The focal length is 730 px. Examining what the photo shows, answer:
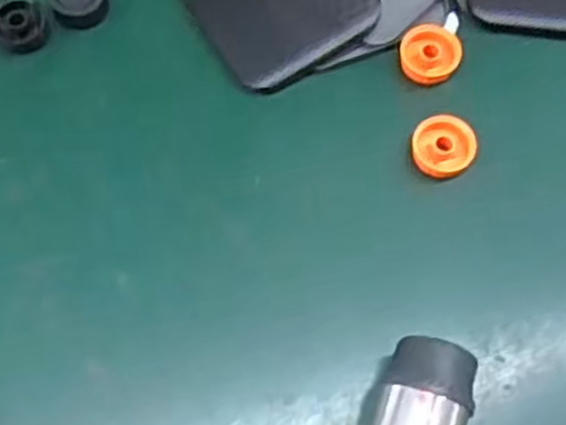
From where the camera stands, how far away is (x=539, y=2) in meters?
0.345

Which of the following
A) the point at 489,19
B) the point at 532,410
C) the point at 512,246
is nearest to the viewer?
the point at 532,410

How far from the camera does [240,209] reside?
30.7 centimetres

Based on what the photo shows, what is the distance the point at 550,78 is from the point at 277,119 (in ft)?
0.408

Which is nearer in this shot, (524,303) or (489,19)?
(524,303)

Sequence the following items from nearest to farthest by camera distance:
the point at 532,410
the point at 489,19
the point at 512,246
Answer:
the point at 532,410
the point at 512,246
the point at 489,19

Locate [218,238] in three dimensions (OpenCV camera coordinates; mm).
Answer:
(-27, 11, 301)

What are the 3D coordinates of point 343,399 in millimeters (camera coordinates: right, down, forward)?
(23, 72, 276)

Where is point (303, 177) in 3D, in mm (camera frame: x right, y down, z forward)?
(9, -15, 314)

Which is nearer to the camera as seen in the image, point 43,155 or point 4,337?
point 4,337

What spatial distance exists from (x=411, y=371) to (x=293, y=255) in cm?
7.4

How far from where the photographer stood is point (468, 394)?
0.254 meters

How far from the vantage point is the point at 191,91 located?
0.325 metres

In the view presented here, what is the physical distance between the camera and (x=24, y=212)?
0.984 feet

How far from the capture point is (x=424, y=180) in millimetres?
314

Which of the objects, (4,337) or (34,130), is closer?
(4,337)

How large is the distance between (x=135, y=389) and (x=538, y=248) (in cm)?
17.5

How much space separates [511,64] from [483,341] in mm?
130

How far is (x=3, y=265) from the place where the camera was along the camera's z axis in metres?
0.293

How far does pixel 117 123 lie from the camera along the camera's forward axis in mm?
319

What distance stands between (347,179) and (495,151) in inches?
2.60

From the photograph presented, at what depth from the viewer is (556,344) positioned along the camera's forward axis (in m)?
0.289

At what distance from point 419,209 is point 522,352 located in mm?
72
